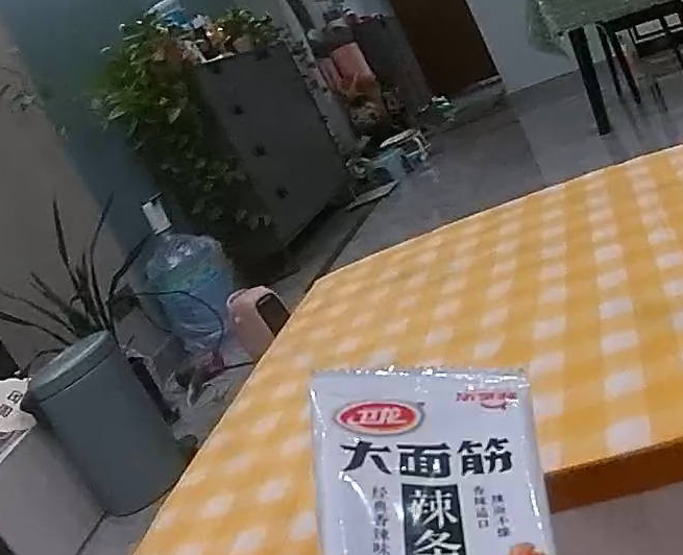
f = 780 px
(1) Say the depth of the grey bin at (101, 428). Report lengths in feet. A rough figure will do.
Solution: 6 feet
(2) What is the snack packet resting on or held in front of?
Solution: The packet is at the table with the yellow and white checked cloth.
(3) Which is farther from the spot the photo was taken from, point (127, 348) or point (413, 23)?
Solution: point (413, 23)
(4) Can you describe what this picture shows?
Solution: A tilted view of a room with a white snack packet in front, a checked tablecloth, plants, a dark cabinet and a large water bottle on the floor.
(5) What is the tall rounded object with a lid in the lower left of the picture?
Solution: A grey trash bin
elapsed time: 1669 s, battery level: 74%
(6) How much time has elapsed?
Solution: The elapsed time is 1669 s.
